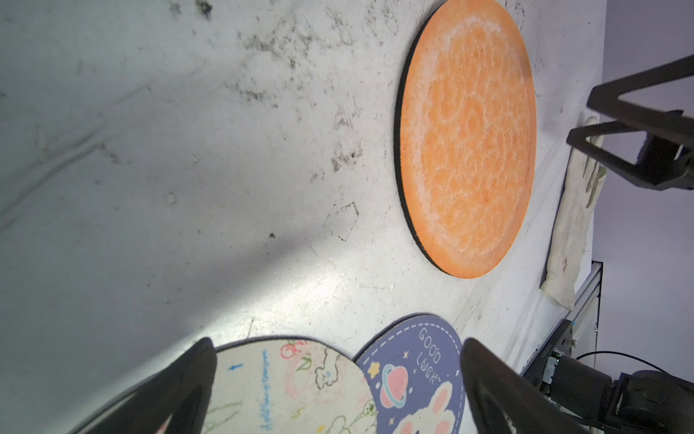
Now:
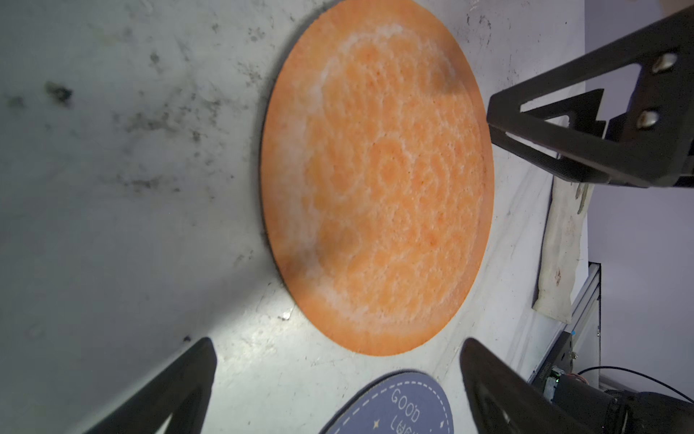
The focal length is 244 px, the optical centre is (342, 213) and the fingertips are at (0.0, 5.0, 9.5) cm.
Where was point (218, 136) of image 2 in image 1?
[307, 67]
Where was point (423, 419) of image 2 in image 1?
[442, 363]
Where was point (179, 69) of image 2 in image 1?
[285, 3]
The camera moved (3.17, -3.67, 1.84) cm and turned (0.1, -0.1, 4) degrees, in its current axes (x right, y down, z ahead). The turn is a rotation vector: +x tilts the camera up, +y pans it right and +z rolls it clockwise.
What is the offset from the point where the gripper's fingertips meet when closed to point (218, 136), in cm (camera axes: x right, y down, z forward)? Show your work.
In image 1: (307, 67)
Lens distortion: small
With the camera's turn undone = (307, 67) rotated by (-0.1, 0.1, -4) degrees = (297, 70)
Shift in x = 297 - 218 = 79 px
Pixels from centre = 297 - 342 = -45 px
Depth = (focal length × move right - pixels from centre × move ahead) / shift = (244 × 3.17 - (-45) × 1.84) / 79 = (773.48 - (-82.8)) / 79 = 856.28 / 79 = 10.8 cm
Right of the camera ≈ -5.5 cm
Down from the camera ≈ -3.2 cm
From the fingertips = (right, down, depth) - fingertips = (-5.5, -3.2, 10.8) - (0.0, 5.0, 9.5) = (-5.5, -8.2, 1.3) cm
If I closed now, would that point be between the fingertips? no
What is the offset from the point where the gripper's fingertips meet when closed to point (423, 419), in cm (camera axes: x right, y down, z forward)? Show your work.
In image 1: (442, 363)
Lens distortion: small
With the camera's turn undone = (442, 363) rotated by (-0.1, 0.1, -4) degrees = (453, 356)
Shift in y = 356 - 419 = -63 px
Pixels from centre = 356 - 213 = 143 px
Depth = (focal length × move down - pixels from centre × move ahead) / shift = (244 × (-3.67) - 143 × 1.84) / (-63) = (-895.48 - 263.12) / (-63) = -1158.6 / (-63) = 18.4 cm
Right of the camera ≈ 6.1 cm
Down from the camera ≈ 14.6 cm
From the fingertips = (right, down, depth) - fingertips = (6.1, 14.6, 18.4) - (0.0, 5.0, 9.5) = (6.1, 9.6, 8.9) cm
If I closed now, would that point be between the fingertips? no
